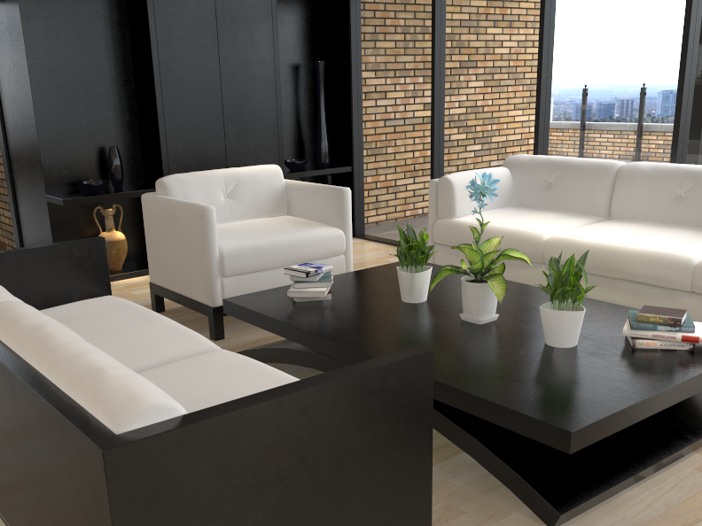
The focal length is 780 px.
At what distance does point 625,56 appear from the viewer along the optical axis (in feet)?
16.0

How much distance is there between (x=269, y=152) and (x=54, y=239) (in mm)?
1810

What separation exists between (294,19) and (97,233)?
8.13 ft

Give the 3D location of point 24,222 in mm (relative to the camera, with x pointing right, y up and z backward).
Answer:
(-2615, 323, -6228)

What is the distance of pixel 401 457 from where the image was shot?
1.81 m

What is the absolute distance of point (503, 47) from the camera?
5.59 m

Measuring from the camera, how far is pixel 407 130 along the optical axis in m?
6.45

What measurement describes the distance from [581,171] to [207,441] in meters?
3.83

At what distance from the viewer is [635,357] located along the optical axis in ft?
9.45

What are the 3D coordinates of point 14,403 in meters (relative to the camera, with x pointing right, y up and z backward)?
(-0.79, -0.33, -1.78)

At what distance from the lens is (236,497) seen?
1.53 m

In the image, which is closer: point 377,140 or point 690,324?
point 690,324

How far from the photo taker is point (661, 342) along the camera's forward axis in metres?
2.95

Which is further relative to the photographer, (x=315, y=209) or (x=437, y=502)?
(x=315, y=209)

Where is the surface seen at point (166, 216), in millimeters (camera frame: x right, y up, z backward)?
(-1063, 266, -4506)

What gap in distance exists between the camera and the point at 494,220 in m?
4.76

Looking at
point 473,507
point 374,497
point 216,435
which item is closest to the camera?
point 216,435

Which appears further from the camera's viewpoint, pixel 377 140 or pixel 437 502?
pixel 377 140

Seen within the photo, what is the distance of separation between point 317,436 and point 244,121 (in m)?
4.87

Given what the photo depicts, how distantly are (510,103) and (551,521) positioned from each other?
3.77 m

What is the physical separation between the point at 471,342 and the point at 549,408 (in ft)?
2.23

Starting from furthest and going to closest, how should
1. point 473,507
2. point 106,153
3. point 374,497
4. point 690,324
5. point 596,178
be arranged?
1. point 106,153
2. point 596,178
3. point 690,324
4. point 473,507
5. point 374,497

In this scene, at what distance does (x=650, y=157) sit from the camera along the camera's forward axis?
4.84m
